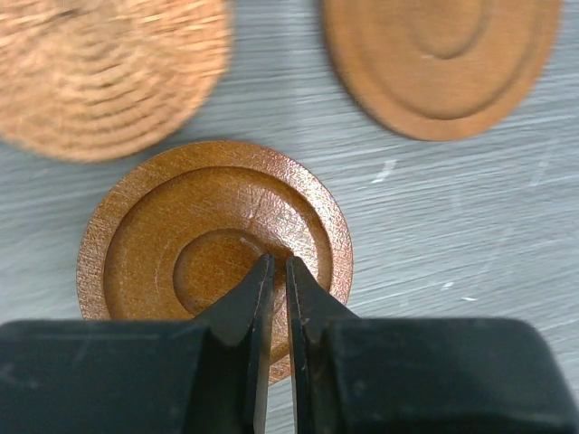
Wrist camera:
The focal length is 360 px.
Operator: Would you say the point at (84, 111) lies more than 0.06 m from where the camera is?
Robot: Yep.
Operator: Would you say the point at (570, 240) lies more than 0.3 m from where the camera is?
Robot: Nope.
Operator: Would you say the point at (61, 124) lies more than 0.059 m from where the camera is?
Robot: Yep.
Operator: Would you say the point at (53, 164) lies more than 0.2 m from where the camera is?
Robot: Nope.
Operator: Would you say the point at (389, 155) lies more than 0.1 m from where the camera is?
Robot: Yep.
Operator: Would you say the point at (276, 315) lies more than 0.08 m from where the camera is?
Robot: Yep.
